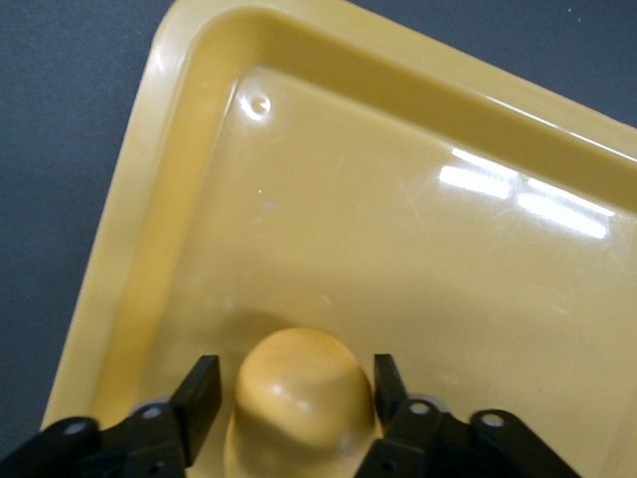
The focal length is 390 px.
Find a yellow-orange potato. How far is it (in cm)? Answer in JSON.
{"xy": [302, 393], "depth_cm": 12.9}
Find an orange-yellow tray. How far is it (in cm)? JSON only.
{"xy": [418, 279], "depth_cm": 18.4}
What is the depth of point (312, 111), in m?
0.168
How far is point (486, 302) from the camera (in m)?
0.190
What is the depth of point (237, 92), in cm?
16.2
